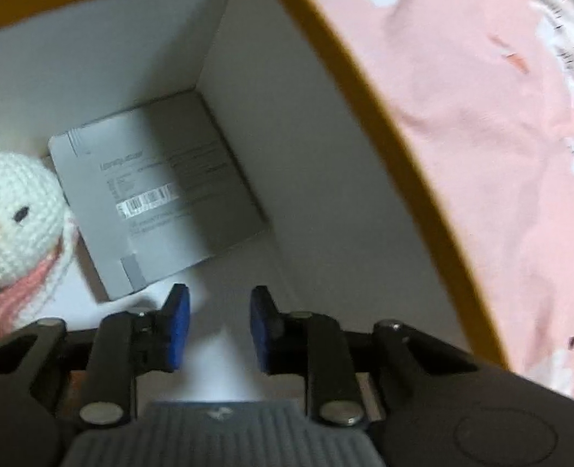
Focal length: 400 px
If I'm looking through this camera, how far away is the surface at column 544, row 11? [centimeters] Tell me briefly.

47.9 cm from the camera.

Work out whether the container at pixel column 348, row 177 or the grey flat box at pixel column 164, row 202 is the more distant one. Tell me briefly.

The grey flat box.

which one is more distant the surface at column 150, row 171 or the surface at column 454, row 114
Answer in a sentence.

My answer is the surface at column 454, row 114.

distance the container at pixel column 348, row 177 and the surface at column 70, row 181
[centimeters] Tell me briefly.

Close to 10.7 cm.

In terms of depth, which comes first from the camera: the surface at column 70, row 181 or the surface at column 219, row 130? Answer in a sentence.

The surface at column 70, row 181 is nearer.

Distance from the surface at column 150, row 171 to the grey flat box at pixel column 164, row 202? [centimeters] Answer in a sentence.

That's roughly 1.5 cm.

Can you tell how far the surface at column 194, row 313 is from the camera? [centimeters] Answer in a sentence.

It's 17.3 cm away.

